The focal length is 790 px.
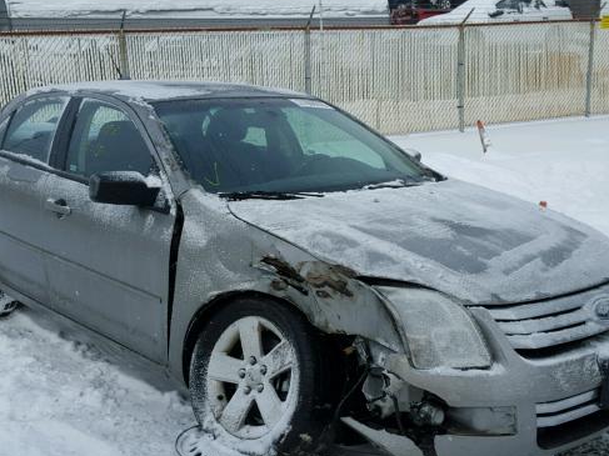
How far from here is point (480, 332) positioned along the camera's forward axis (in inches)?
106

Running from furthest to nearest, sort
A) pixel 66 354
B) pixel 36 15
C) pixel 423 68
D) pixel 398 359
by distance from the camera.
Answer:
pixel 36 15
pixel 423 68
pixel 66 354
pixel 398 359

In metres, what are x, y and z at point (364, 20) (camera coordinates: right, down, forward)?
(1.65, -5.72, 21.67)

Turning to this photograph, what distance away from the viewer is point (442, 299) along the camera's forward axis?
2736 mm

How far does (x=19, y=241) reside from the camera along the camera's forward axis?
4421 mm

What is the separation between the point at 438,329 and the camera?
2699mm

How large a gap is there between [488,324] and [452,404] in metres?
0.30

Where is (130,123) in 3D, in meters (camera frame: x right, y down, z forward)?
(-0.86, -0.52, 3.89)

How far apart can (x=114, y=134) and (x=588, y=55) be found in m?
13.6

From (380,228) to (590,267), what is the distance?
83cm

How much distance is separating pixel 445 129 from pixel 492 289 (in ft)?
38.7

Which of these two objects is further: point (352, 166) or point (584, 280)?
point (352, 166)

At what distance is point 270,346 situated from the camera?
9.99 ft

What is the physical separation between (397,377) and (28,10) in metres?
17.3

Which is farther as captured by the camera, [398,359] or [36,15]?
[36,15]

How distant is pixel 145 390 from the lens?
3.95 m

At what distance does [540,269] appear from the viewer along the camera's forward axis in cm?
296

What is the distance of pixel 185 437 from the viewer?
3118 mm

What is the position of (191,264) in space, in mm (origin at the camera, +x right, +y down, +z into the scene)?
(-465, 150, 3245)

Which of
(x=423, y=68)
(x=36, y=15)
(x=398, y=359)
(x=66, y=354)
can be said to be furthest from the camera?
(x=36, y=15)

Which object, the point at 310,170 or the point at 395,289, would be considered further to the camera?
the point at 310,170

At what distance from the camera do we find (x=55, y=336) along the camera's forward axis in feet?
15.4

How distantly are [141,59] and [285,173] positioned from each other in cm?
863
